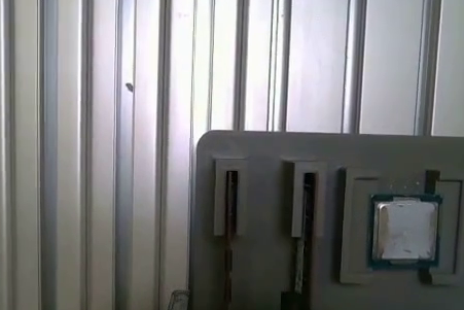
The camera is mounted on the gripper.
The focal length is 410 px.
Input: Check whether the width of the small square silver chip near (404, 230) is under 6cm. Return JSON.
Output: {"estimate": true}
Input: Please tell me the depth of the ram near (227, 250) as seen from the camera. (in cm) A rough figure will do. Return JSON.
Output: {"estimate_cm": 21}
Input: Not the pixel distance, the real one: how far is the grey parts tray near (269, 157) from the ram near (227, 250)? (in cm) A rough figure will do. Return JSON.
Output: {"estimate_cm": 5}
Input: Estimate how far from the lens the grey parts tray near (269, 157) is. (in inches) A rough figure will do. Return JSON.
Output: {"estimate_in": 8}
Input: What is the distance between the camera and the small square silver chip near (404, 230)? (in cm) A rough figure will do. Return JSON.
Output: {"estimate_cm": 20}
